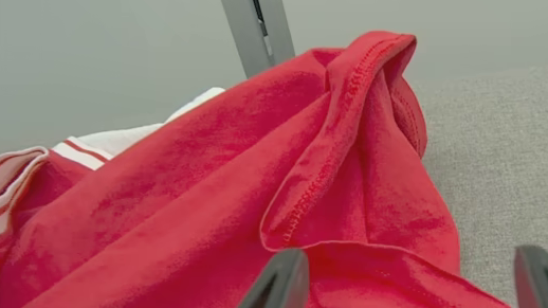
- pixel (417, 296) camera depth (centimeters): 17.3
- depth of pixel (157, 235) (centimeters): 23.6
- more remote of pixel (50, 54) and pixel (126, 188): pixel (50, 54)
- lens-to-pixel (474, 272) distance (centimeters): 20.9
- pixel (489, 263) depth from viewpoint (centimeters): 21.1
- measured depth of pixel (353, 109) (centimeters): 21.2
